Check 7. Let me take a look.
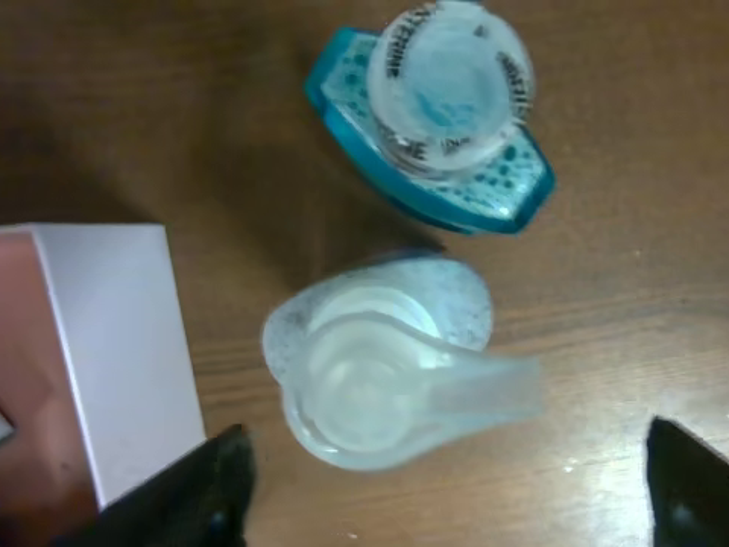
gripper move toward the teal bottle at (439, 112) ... Right 0.001 m, up 0.060 m and forward 0.024 m.
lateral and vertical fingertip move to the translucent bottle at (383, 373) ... Left 0.011 m and up 0.006 m.
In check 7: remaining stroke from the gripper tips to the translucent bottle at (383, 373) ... 0.018 m.
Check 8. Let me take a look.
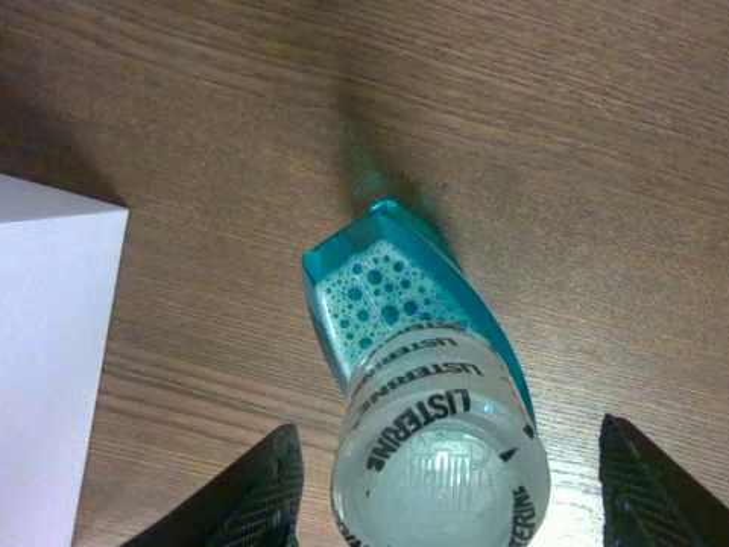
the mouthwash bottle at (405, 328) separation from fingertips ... 0.025 m.
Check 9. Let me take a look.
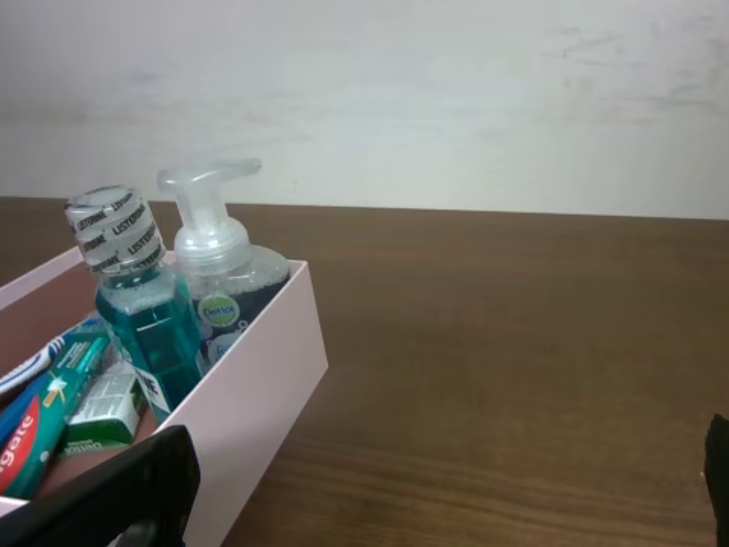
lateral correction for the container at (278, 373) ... Left 0.097 m.
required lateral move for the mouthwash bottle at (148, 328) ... Left.
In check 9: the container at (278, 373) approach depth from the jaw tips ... 0.181 m.
